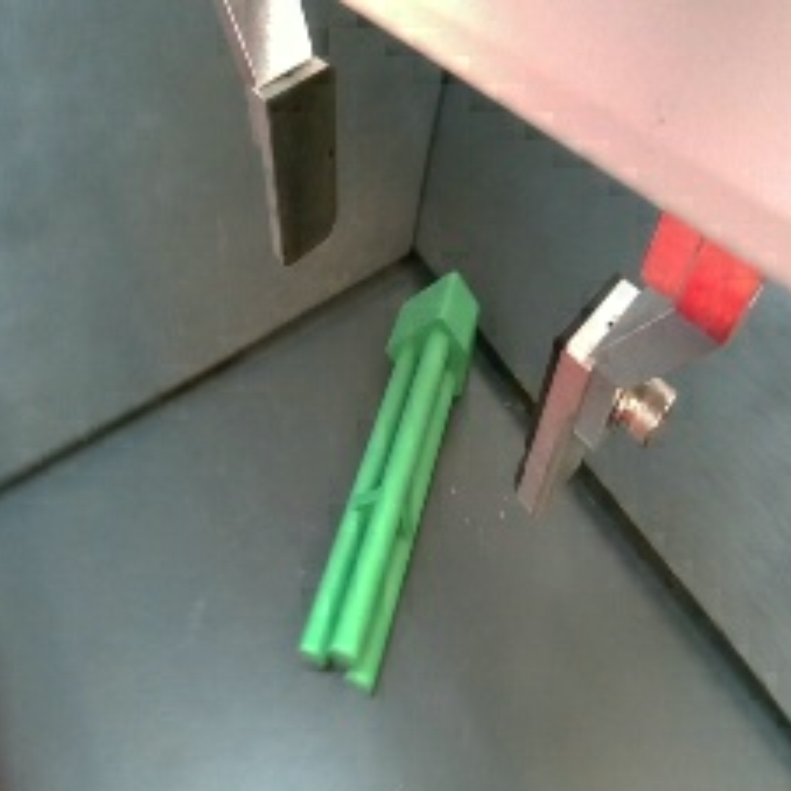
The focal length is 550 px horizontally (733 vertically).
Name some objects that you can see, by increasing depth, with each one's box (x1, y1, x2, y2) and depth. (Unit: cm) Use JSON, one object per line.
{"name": "red object", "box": [644, 214, 763, 343], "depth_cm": 8.5}
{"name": "green plastic object", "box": [301, 273, 480, 693], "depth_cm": 26.0}

